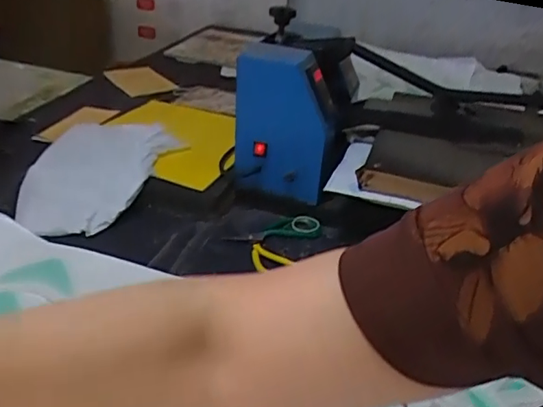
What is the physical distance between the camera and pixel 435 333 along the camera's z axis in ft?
0.814

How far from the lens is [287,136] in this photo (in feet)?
3.023

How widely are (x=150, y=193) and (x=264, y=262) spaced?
0.806ft

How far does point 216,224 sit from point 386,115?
13.98 inches

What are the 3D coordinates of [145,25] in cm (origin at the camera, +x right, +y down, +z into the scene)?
(-63.1, -89.4, 265.9)

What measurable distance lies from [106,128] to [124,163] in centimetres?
10.6

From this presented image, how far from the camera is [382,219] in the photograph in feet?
3.136

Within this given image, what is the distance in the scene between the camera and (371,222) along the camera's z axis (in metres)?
0.948

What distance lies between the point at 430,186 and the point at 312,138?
215 millimetres

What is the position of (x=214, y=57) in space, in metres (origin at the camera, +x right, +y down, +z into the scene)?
(-0.186, -0.473, 1.727)

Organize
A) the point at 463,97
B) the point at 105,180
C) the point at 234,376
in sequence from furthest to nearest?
the point at 105,180
the point at 463,97
the point at 234,376

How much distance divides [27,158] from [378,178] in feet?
2.663

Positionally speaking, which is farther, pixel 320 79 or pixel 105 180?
pixel 105 180

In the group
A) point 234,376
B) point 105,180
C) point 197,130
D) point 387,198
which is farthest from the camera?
point 197,130

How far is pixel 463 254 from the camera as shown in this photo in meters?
0.237

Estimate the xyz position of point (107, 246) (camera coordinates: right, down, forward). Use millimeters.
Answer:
(-268, 71, 865)

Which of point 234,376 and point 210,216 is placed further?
point 210,216

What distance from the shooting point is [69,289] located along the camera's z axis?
32.63 inches

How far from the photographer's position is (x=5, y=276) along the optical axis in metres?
0.789

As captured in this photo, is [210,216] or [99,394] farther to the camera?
[210,216]

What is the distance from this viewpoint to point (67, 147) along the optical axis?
102.4 cm

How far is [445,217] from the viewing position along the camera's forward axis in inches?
9.91

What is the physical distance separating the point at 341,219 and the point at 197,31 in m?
1.348
